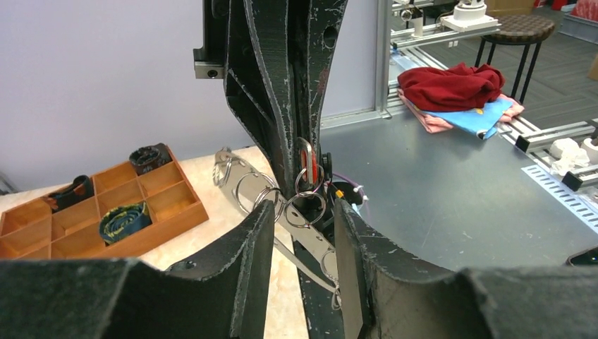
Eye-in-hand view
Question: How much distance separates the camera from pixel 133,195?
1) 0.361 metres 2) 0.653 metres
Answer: 2) 0.653 metres

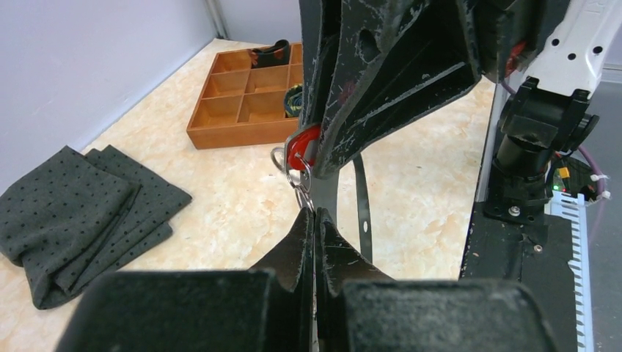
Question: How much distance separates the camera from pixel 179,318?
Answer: 0.031 metres

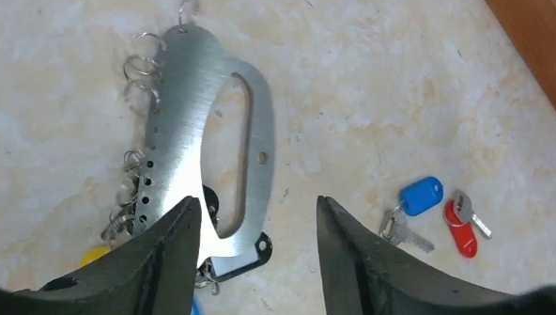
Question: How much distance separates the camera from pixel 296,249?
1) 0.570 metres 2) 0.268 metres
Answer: 2) 0.268 metres

